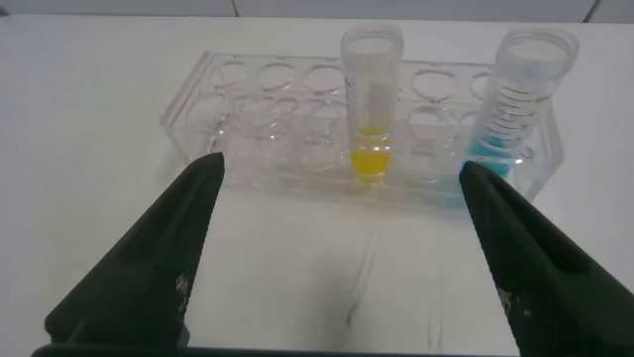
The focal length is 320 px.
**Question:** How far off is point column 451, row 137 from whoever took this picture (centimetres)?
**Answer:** Roughly 22.0 cm.

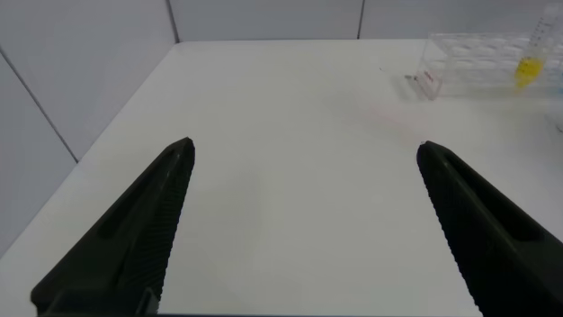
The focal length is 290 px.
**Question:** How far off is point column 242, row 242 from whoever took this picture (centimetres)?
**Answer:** Roughly 25.7 cm.

